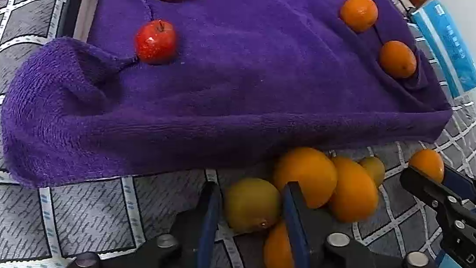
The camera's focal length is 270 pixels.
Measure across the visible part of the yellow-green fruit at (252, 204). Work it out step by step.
Physical size ≈ 2.5 cm
Endpoints: (252, 178), (252, 231)
Size in the image = 231 - 178 = 53 px
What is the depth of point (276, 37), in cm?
19.3
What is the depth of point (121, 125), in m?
0.09
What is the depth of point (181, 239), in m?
0.08
